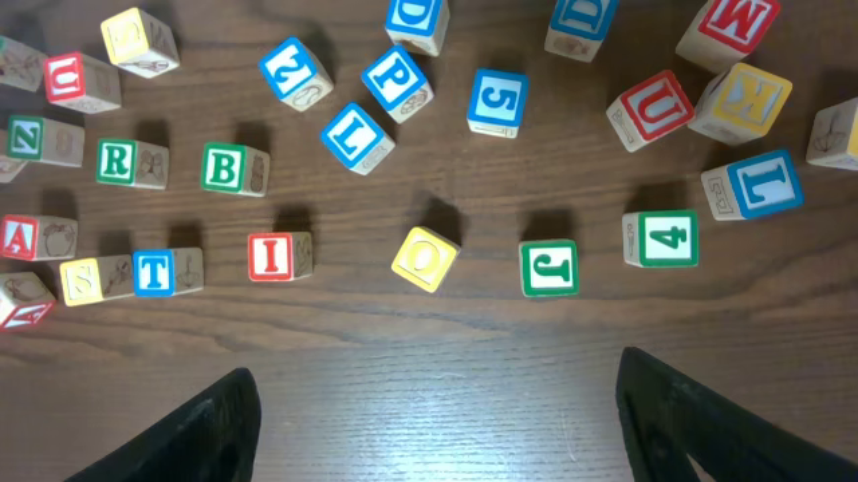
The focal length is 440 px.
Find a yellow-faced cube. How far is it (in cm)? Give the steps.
Location: (426, 255)
Opposite edges: (412, 281), (438, 235)
Span in pixels = √((438 - 412)² + (281 - 235)²) = 53 px
Physical span ≈ 3.1 cm
Depth = focal length · physical span / span in pixels = 440 · 3.1 / 53 = 25.7 cm
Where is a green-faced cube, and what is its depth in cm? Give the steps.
Location: (660, 232)
Opposite edges: (660, 212), (660, 267)
Span in pixels = 267 - 212 = 55 px
Physical span ≈ 3.0 cm
Depth = focal length · physical span / span in pixels = 440 · 3.0 / 55 = 24.0 cm
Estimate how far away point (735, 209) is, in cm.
23.0
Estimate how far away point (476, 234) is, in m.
0.279
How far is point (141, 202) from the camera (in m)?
0.318
